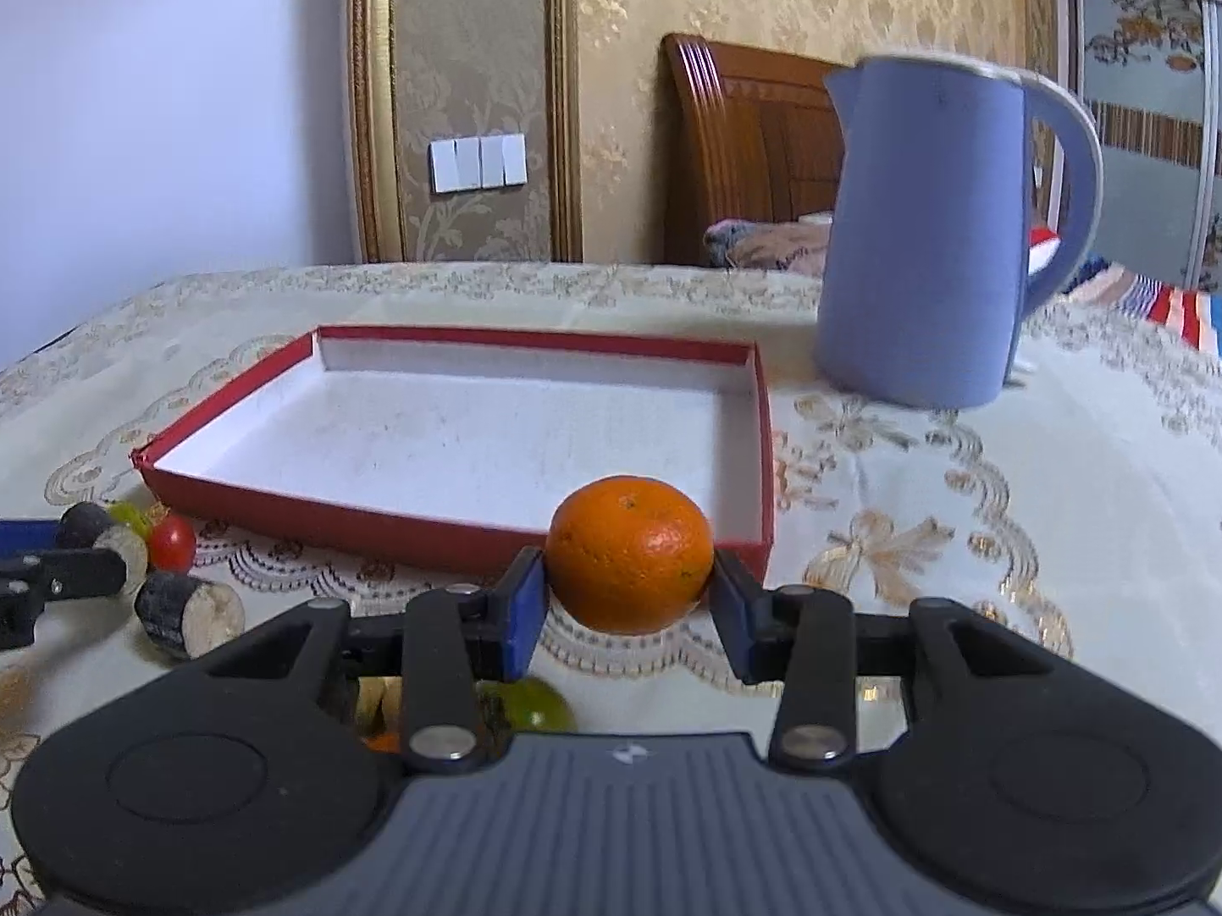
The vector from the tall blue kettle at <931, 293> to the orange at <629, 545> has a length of 12.8 inches.
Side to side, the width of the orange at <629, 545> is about 1.4 inches.
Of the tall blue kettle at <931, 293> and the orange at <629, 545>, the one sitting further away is the tall blue kettle.
